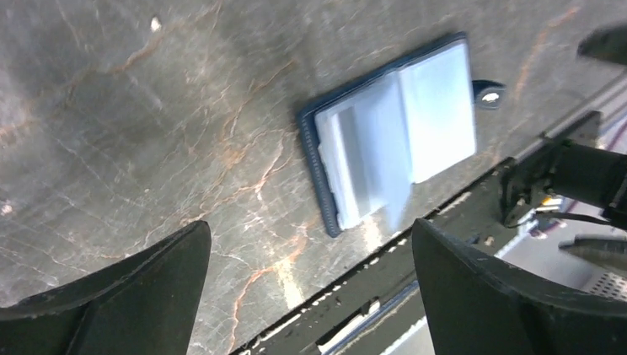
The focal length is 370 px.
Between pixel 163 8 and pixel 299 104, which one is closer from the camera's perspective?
pixel 163 8

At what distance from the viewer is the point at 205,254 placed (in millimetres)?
140

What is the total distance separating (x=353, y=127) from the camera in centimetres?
24.1

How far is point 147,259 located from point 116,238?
0.110m

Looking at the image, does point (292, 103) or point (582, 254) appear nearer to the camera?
point (582, 254)

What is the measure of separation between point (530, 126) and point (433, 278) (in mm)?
343

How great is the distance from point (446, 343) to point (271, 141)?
150 mm

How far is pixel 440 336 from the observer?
0.114m

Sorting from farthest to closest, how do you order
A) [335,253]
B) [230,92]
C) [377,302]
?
[377,302] > [335,253] > [230,92]

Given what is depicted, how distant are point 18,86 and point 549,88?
17.66 inches

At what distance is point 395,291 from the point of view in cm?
34.5

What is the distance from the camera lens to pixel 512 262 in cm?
47.0

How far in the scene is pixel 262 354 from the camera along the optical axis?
0.906 ft

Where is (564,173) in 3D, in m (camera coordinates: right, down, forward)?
(0.280, -0.005, 0.403)

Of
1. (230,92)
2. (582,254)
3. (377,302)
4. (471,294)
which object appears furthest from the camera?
(377,302)

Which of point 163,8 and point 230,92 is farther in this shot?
point 230,92

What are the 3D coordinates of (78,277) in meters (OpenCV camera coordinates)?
(-0.122, 0.051, 0.187)

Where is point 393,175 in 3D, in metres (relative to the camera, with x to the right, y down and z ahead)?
(0.061, -0.001, 0.279)

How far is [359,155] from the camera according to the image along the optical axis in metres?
0.252

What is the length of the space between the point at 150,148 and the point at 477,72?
0.878 ft

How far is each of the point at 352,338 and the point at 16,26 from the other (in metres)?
0.317

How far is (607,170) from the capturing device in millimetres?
372

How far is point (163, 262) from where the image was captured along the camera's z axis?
0.102m
